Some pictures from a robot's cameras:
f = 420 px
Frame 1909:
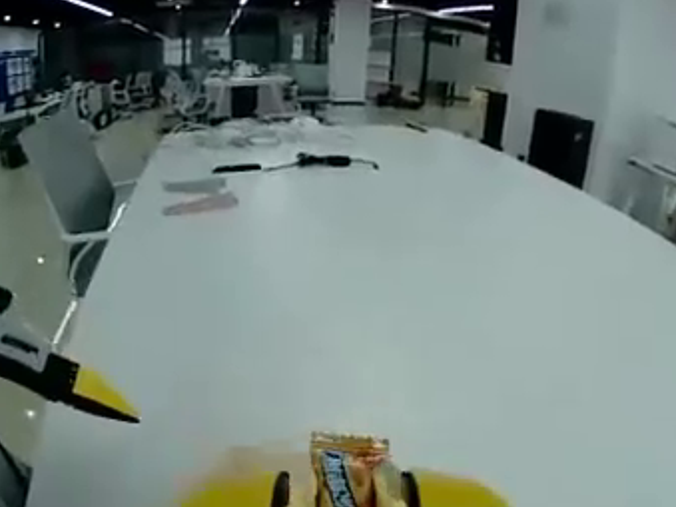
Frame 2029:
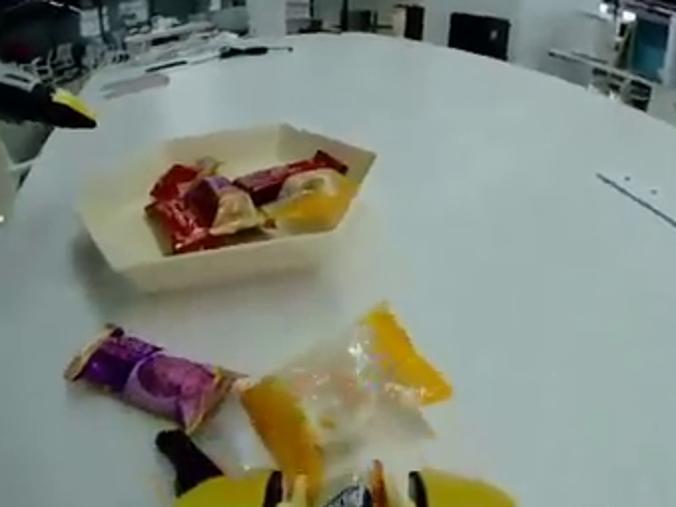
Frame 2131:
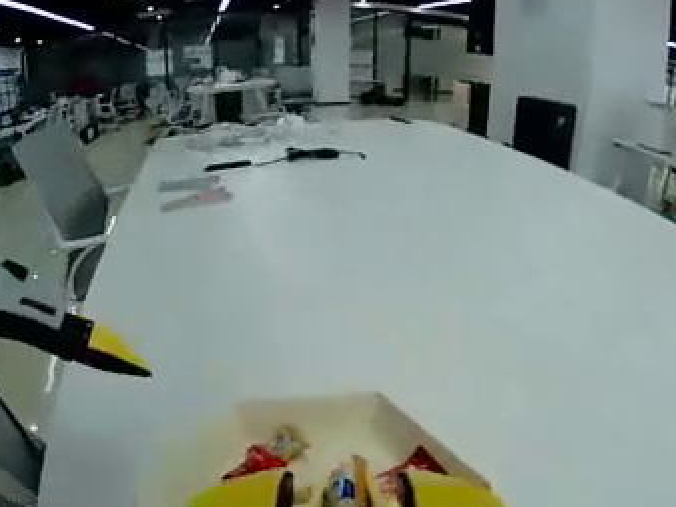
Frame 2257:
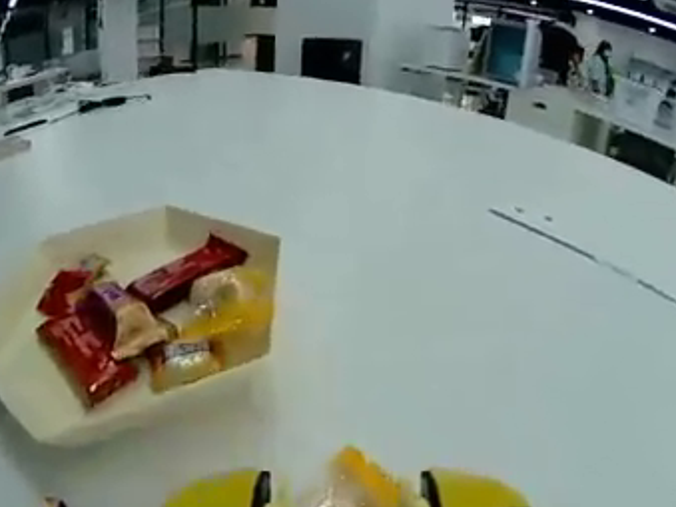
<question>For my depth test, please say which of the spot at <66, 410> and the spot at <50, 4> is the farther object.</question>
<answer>The spot at <50, 4>.</answer>
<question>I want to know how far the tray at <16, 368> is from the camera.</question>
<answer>19.2 centimetres.</answer>
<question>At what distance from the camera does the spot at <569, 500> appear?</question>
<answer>15.1 centimetres.</answer>
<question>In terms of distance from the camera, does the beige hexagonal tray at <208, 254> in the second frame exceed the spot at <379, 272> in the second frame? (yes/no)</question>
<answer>No.</answer>
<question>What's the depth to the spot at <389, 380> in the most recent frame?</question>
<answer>22.1 centimetres.</answer>
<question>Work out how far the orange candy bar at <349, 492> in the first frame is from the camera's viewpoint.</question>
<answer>11.6 centimetres.</answer>
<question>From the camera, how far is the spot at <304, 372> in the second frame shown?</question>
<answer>16.0 centimetres.</answer>
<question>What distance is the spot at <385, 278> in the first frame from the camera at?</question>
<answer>56.5 centimetres.</answer>
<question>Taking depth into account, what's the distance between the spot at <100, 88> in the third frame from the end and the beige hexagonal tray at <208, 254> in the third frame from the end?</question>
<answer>97.6 centimetres.</answer>
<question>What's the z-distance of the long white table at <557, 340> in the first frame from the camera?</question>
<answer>45.3 centimetres.</answer>
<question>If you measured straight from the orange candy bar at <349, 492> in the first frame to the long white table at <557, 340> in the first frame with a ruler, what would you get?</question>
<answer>42.9 centimetres.</answer>
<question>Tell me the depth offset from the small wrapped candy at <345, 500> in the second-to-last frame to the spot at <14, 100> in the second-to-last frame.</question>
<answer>492.9 centimetres.</answer>
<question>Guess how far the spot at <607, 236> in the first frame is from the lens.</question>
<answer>78.8 centimetres.</answer>
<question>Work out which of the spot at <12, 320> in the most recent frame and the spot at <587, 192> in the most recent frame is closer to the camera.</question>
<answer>The spot at <12, 320> in the most recent frame.</answer>
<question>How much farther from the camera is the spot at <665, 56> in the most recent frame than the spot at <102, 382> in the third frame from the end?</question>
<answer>437.5 centimetres.</answer>
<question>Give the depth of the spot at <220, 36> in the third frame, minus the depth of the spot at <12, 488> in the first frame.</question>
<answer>562.2 centimetres.</answer>
